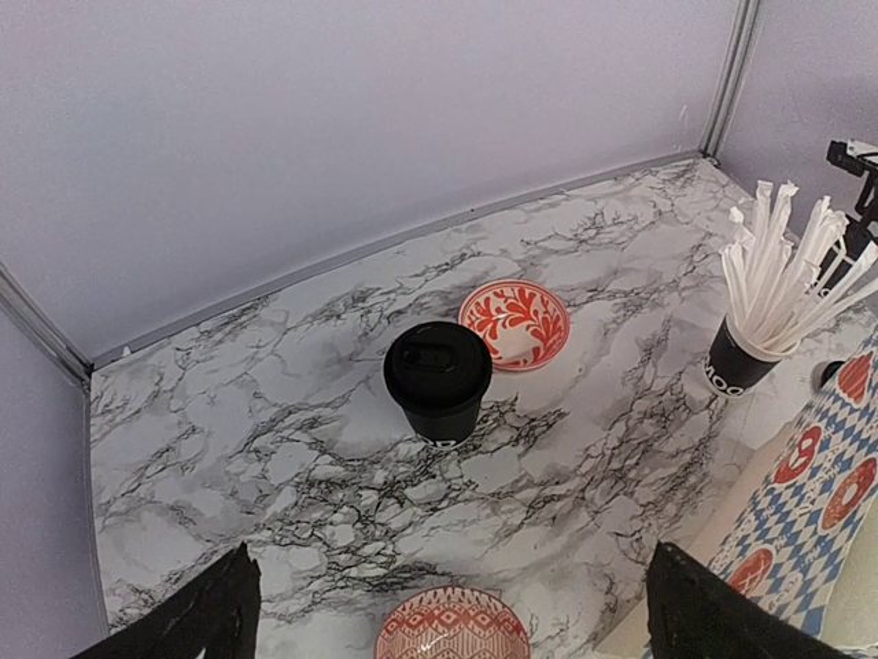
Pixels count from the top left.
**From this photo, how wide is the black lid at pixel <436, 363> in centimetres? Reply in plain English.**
About 8.6 cm, judging by the image.

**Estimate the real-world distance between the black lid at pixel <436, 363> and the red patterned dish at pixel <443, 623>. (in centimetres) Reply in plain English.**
approx 21.7 cm

